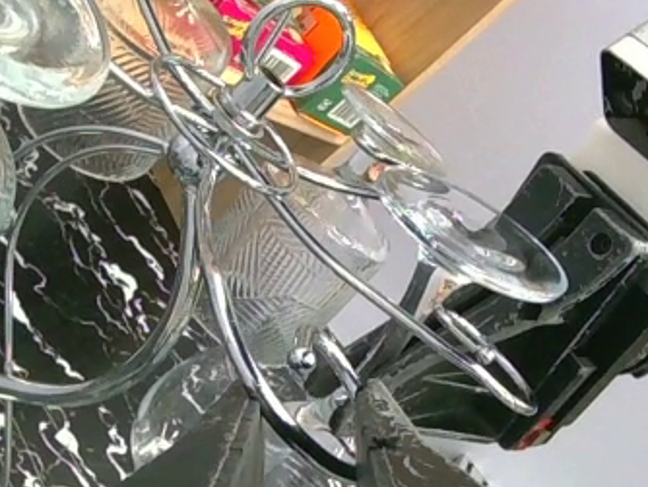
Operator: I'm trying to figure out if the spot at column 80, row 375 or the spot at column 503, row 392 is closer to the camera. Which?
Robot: the spot at column 503, row 392
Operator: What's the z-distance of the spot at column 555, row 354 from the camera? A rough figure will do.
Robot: 28 cm
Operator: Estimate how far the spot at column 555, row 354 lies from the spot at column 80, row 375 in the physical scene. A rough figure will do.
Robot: 40 cm
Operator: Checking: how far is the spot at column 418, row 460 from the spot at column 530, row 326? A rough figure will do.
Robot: 18 cm
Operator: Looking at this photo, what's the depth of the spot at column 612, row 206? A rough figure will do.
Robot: 27 cm
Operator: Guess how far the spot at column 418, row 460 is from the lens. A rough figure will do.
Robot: 10 cm
